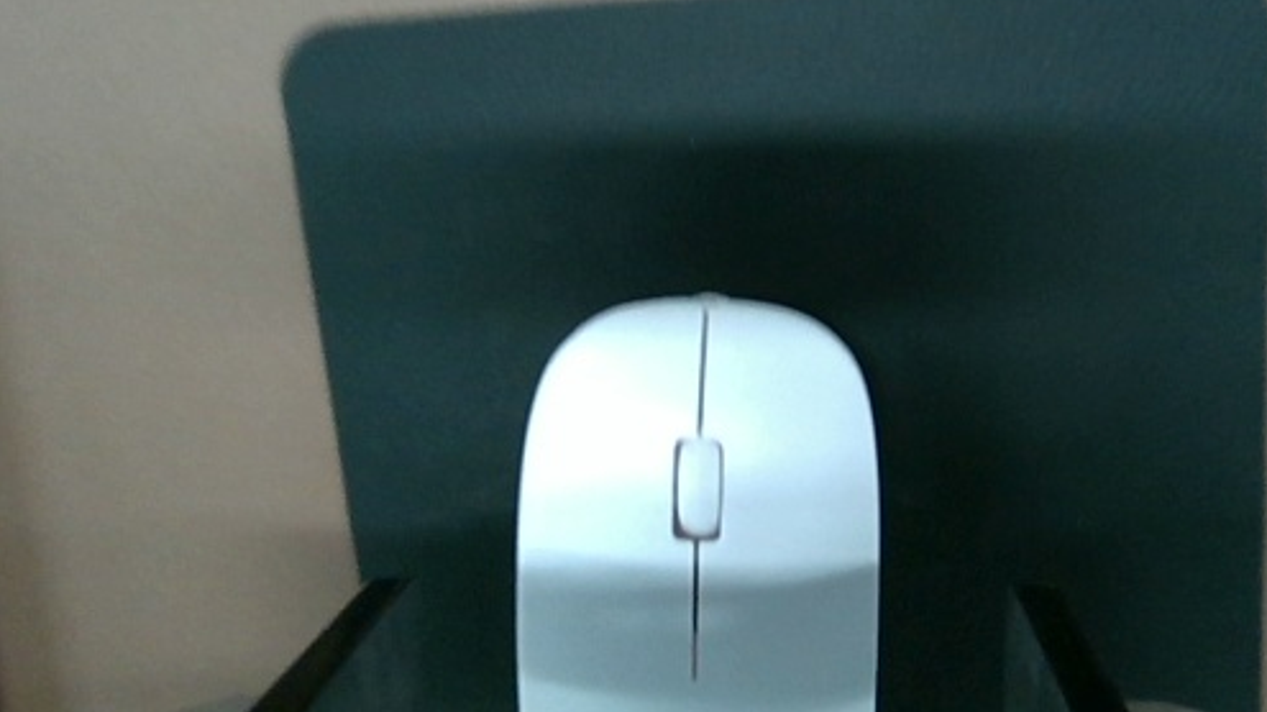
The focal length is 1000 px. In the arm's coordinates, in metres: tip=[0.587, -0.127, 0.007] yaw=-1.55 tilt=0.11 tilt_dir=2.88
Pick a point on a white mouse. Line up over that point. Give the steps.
White mouse: at (700, 469)
Where the gripper would land: (716, 606)
Gap right in the picture ≈ -0.001 m
Gap up in the picture ≈ 0.026 m
Picture right, in the arm's axes = (cos(yaw), sin(yaw)) = (cos(-1.55), sin(-1.55)) = (0.021, -1.000)
Picture up, in the arm's axes = (-sin(yaw), cos(yaw)) = (1.000, 0.021)
Move = gap right · picture right + gap up · picture up = -0.001 · (0.021, -1.000) + 0.026 · (1.000, 0.021) = (0.026, 0.002) m
New position = tip + move = (0.587, -0.127) + (0.026, 0.002) = (0.613, -0.125) m
Distance to move = √(0.026² + 0.002²) = 0.026 m
Lined up before the move (within 0.02 m)? 0.026 ≥ 0.02, so no
